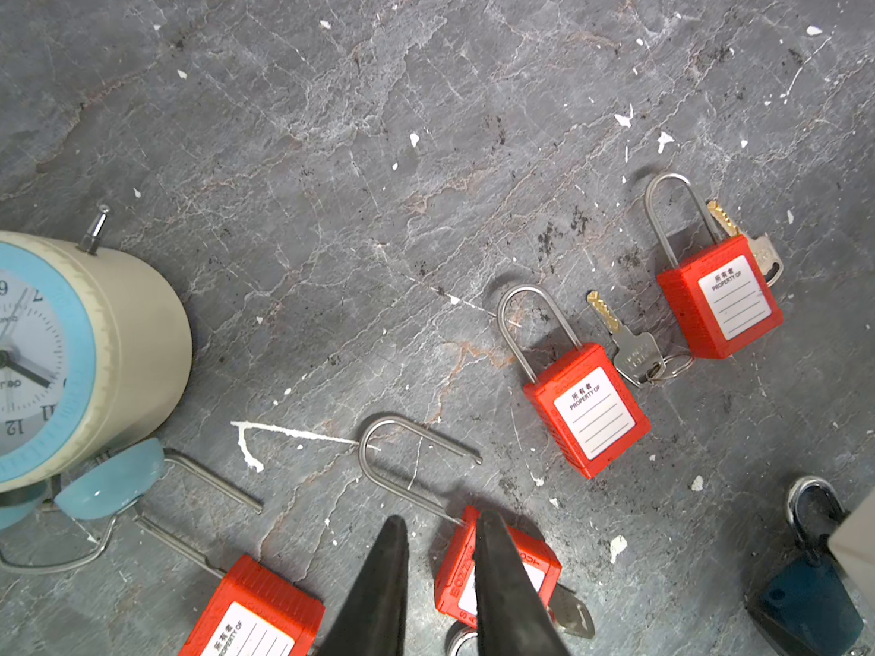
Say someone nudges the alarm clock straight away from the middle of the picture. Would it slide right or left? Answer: left
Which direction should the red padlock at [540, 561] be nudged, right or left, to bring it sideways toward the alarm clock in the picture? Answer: left
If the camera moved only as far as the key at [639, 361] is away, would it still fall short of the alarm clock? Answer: no
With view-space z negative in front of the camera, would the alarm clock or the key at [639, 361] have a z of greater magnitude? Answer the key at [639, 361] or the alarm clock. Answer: the key
